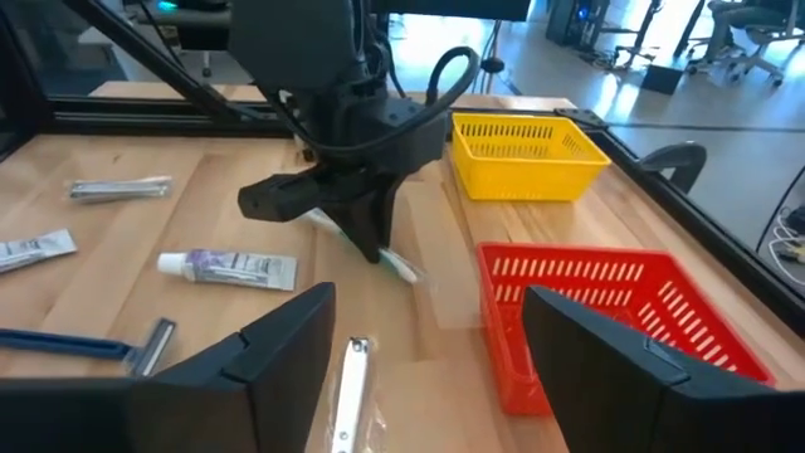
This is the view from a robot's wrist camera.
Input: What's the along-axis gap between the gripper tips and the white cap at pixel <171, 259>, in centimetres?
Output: 18.6 cm.
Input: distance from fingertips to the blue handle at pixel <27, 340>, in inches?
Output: roughly 11.7 in
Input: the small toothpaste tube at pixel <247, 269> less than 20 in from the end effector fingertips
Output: yes
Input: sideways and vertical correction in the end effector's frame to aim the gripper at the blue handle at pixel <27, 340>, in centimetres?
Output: To center the blue handle at pixel <27, 340> on the tool axis, the gripper moves 25.0 cm to the left and 10.3 cm down.
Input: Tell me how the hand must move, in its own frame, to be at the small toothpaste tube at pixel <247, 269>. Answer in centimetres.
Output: It's 12.9 cm to the left, 8.6 cm down and 19.0 cm forward in the gripper's frame.
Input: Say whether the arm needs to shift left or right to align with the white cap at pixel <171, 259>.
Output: Left, no doubt.
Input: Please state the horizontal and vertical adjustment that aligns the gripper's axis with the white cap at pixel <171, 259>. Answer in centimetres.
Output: To center the white cap at pixel <171, 259> on the tool axis, the gripper moves 18.5 cm to the left and 7.6 cm down.
